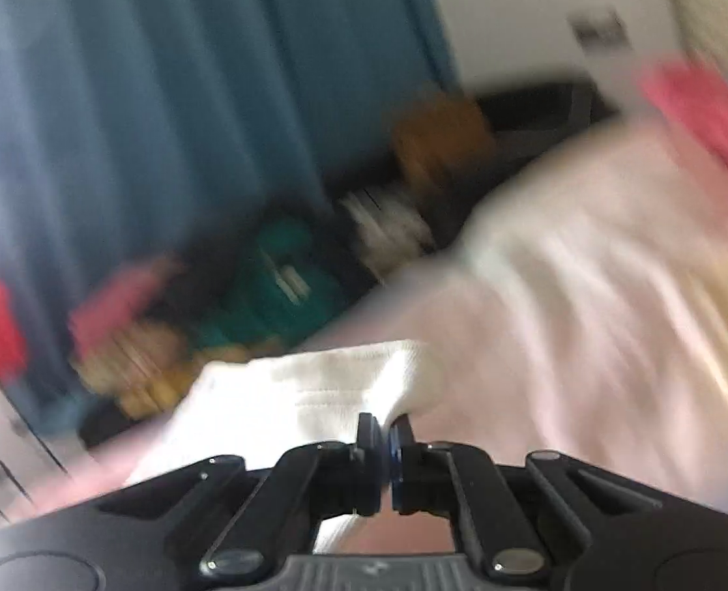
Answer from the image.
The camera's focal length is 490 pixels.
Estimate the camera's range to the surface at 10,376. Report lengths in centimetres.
Roughly 91.3 centimetres from the viewpoint.
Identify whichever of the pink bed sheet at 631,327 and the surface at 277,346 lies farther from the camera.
The surface at 277,346, I'd say.
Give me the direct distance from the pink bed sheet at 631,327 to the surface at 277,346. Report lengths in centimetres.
The distance is about 78.3 centimetres.
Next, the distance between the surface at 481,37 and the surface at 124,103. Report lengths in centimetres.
Looks like 125.8 centimetres.
